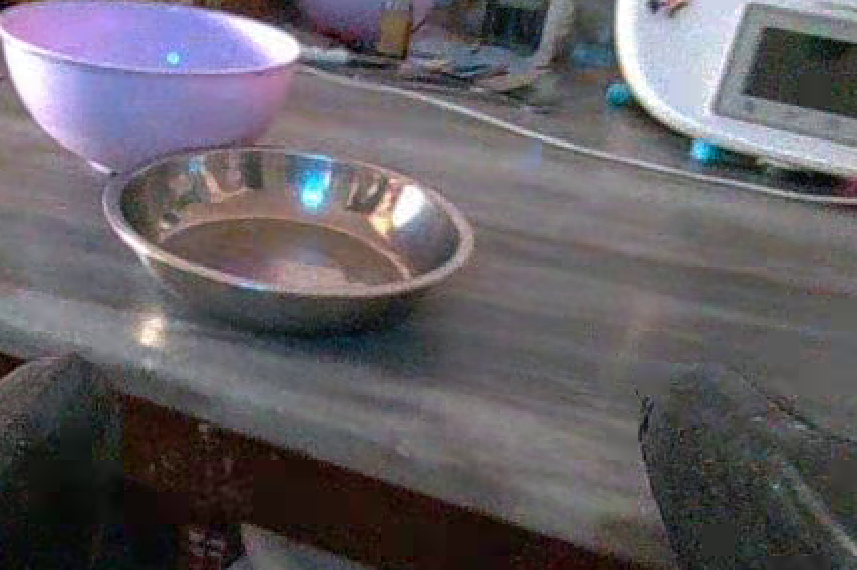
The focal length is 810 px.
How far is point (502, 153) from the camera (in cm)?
51.1
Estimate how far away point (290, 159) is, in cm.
35.0
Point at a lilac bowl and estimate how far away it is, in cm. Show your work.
Position in the image: (131, 83)
Opposite edges: (13, 84), (290, 84)
Size in pixels = 290 - 13 = 277 px
Physical size ≈ 12.5 cm
Depth = focal length * physical size / size in pixels = 810 * 12.5 / 277 = 36.6 cm
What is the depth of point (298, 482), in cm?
26.3
